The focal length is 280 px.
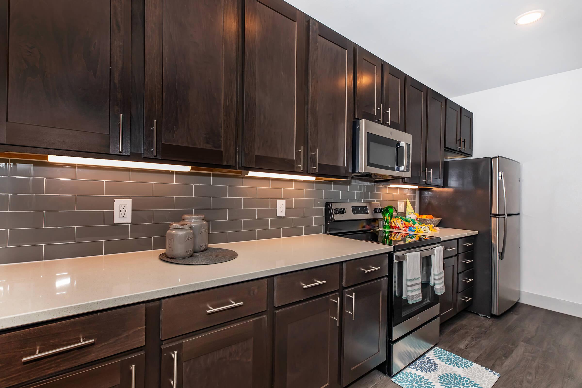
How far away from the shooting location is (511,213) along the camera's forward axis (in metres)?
3.02

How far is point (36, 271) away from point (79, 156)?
0.50 metres

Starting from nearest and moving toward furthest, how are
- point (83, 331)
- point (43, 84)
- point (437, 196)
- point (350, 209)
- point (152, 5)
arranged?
point (83, 331) → point (43, 84) → point (152, 5) → point (350, 209) → point (437, 196)

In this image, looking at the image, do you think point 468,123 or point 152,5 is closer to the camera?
point 152,5

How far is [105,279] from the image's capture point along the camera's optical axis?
1.04 metres

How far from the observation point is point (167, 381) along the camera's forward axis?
1.00m

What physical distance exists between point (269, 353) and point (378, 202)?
2.04 m

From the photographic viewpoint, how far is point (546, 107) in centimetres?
312

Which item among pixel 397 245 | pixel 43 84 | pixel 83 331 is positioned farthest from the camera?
pixel 397 245

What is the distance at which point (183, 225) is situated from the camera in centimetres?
139

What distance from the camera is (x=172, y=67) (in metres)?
1.30

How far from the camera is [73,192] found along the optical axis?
4.35 ft

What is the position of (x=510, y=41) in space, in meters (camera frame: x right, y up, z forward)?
(1.92, 1.34, 2.41)

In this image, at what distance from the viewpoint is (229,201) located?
72.1 inches

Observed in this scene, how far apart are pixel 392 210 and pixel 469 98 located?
219cm

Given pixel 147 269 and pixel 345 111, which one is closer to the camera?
pixel 147 269

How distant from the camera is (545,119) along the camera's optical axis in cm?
313

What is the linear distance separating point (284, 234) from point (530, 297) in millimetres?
3159

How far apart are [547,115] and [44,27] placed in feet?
14.3

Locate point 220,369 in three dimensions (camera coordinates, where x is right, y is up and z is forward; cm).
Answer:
(-29, -72, 113)

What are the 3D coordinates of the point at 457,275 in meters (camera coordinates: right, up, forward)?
(1.67, -0.82, 2.76)

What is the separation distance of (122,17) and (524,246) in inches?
169
